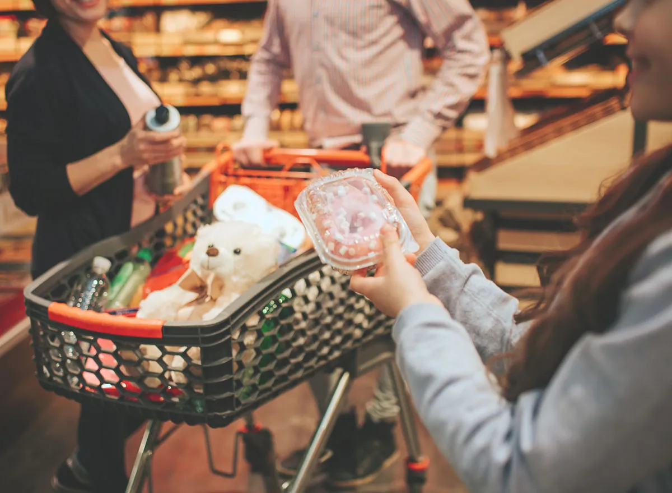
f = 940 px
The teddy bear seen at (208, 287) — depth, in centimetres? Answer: Its depth is about 171.0 centimetres.
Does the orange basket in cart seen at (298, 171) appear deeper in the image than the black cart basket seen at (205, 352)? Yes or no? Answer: Yes.
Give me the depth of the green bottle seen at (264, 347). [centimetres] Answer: Its depth is about 169.2 centimetres.
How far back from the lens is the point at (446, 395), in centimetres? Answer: I'd say 124.1 centimetres.
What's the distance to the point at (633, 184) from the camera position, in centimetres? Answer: Depth: 136.2 centimetres.
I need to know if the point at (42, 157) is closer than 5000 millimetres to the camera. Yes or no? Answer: Yes.
